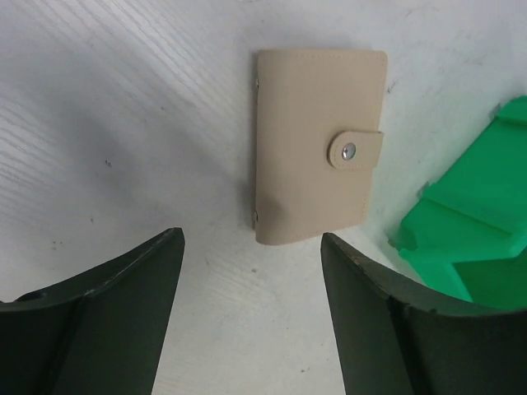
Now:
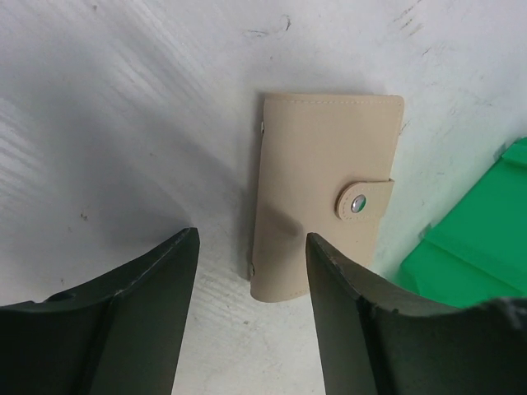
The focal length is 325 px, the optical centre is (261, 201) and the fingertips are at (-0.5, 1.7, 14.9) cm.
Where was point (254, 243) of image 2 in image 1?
[256, 191]
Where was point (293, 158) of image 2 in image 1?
[285, 109]
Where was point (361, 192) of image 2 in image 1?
[351, 141]
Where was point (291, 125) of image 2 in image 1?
[281, 78]
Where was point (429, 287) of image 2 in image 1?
[429, 241]
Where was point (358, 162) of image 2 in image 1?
[346, 113]
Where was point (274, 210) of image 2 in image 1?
[272, 160]
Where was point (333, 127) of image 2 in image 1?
[321, 80]
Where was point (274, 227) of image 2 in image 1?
[274, 175]
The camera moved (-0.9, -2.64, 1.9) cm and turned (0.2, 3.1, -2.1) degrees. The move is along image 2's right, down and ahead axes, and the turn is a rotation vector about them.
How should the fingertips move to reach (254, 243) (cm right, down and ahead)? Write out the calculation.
Match in image 1: (256, 191)
Lens distortion: small
With the camera's turn undone = (256, 191) rotated by (-0.2, -3.1, 2.1) degrees = (239, 192)
Parallax in y = 192 - 243 = -51 px
Pixels from centre = 192 - 201 = -9 px
Depth = (focal length * move down - pixels from centre * move ahead) / parallax = (325 * (-2.64) - (-9) * 1.9) / (-51) = (-858 - (-17.1)) / (-51) = -840.9 / (-51) = 16.5 cm
Right of the camera = (x - centre x) * depth / focal length = (254 - 261) * 16.5 / 325 = -0.4 cm
Down from the camera = (y - centre y) * depth / focal length = (243 - 201) * 16.5 / 325 = 2.1 cm
From the fingertips = (right, down, depth) - fingertips = (-0.4, 2.1, 16.5) - (-0.5, 1.7, 14.9) = (0.1, 0.4, 1.6) cm
If I closed now, would that point be between the fingertips? maybe
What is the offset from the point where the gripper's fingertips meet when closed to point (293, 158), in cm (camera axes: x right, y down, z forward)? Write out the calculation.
Match in image 1: (285, 109)
Lens distortion: small
With the camera's turn undone = (285, 109) rotated by (-0.2, -3.1, 2.1) degrees = (271, 111)
Parallax in y = 111 - 158 = -47 px
Pixels from centre = 111 - 201 = -90 px
Depth = (focal length * move down - pixels from centre * move ahead) / parallax = (325 * (-2.64) - (-90) * 1.9) / (-47) = (-858 - (-171)) / (-47) = -687 / (-47) = 14.6 cm
Right of the camera = (x - centre x) * depth / focal length = (293 - 261) * 14.6 / 325 = 1.4 cm
Down from the camera = (y - centre y) * depth / focal length = (158 - 201) * 14.6 / 325 = -1.9 cm
From the fingertips = (right, down, depth) - fingertips = (1.4, -1.9, 14.6) - (-0.5, 1.7, 14.9) = (1.9, -3.6, -0.3) cm
If I closed now, would that point be between the fingertips? no
